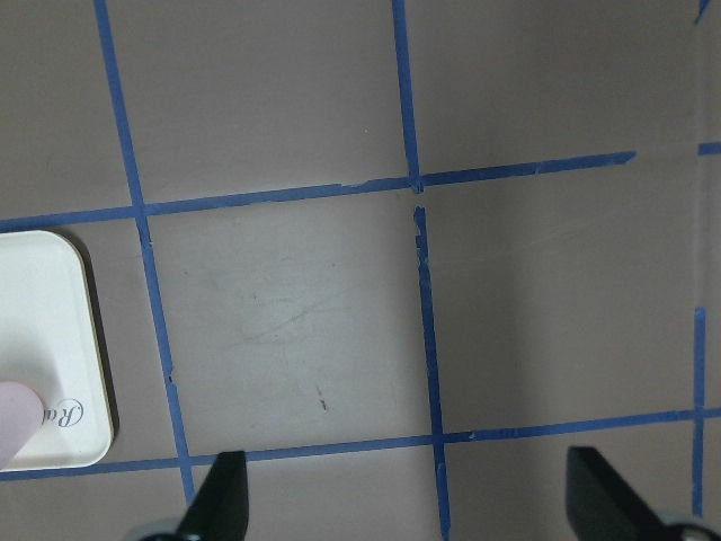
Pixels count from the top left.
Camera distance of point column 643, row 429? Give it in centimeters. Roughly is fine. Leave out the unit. 48
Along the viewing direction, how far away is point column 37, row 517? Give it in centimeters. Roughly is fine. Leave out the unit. 51
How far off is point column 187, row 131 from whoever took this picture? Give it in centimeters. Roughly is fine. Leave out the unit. 44
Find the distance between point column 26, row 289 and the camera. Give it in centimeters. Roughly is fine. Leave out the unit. 47
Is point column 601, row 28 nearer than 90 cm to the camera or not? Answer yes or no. Yes.
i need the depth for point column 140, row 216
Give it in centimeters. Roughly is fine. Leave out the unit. 46
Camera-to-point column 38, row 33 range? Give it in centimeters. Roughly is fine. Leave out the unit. 43
